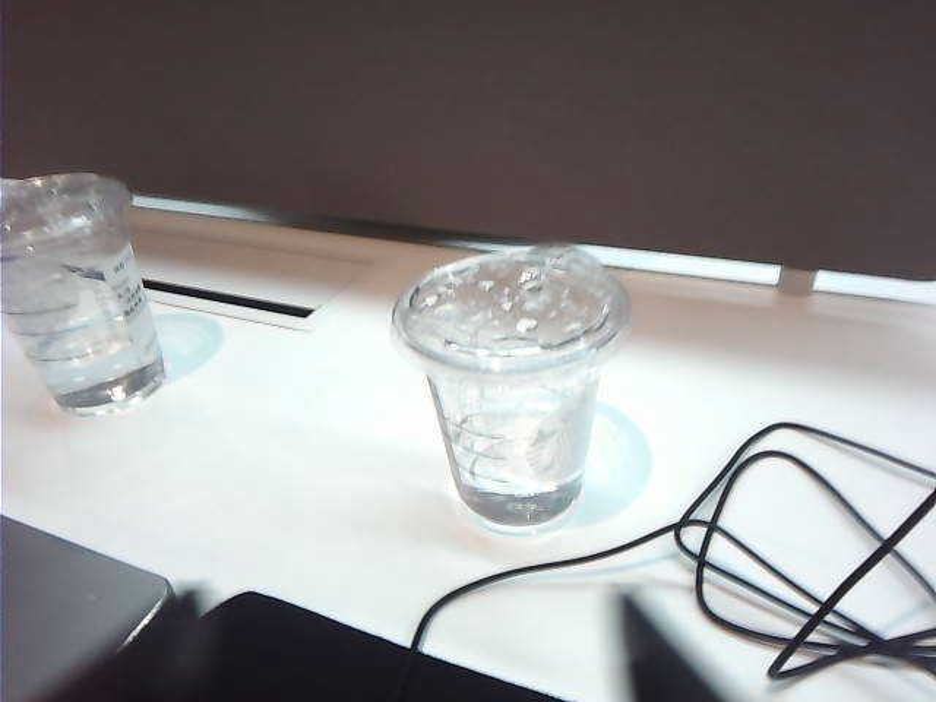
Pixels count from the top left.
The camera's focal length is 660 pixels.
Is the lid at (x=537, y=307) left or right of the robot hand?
Right.
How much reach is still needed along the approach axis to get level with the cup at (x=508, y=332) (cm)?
15.7 centimetres.
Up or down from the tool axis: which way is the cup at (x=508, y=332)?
Down.
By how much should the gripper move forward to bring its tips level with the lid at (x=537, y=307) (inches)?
6.8 inches.
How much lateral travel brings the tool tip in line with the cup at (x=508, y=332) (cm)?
Right: 1.8 centimetres.
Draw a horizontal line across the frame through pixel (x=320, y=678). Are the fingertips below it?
No.
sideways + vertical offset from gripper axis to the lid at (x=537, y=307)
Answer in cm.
Right: 3.0 centimetres, then down: 4.2 centimetres.
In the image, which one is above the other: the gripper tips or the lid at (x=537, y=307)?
The lid at (x=537, y=307).
